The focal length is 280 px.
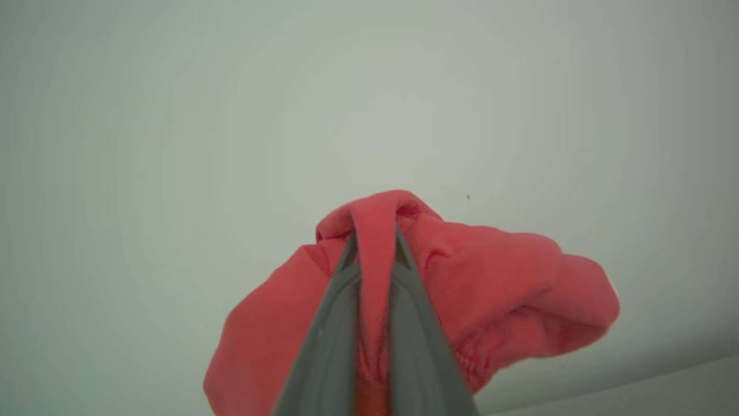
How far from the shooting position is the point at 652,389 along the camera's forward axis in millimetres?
358

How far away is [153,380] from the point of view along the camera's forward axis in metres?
0.44

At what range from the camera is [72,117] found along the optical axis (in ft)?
1.09

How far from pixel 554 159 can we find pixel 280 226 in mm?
375

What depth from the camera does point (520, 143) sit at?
352 millimetres

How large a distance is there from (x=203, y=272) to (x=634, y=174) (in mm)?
618

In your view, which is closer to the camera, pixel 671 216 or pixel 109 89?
pixel 109 89

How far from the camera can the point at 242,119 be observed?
1.110 feet

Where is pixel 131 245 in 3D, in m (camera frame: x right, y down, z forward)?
(-0.342, 0.036, 0.375)

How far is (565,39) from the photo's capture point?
32.4cm

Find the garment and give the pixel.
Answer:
(496, 289)

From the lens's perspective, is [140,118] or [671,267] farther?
[671,267]

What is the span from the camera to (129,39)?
1.031 feet

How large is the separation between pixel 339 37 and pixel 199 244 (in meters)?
0.33

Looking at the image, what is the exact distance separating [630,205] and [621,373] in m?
0.31

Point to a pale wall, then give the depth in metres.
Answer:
(231, 116), 0.337 metres

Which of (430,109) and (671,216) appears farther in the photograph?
(671,216)

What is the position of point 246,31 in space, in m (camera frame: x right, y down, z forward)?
(-0.150, -0.224, 0.316)

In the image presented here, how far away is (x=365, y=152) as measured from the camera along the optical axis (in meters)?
0.35
